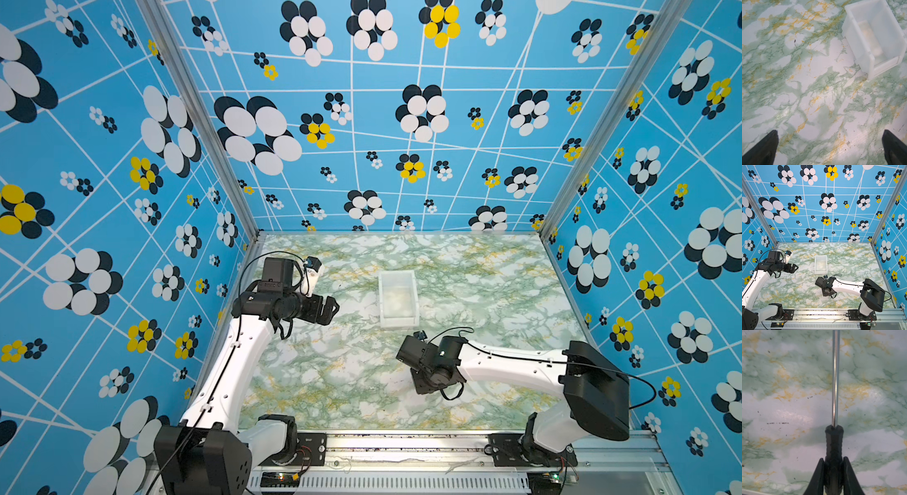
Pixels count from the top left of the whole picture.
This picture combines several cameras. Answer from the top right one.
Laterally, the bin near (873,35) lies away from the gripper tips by 5.9 inches to the right.
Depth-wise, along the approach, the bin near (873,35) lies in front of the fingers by 11.9 inches.
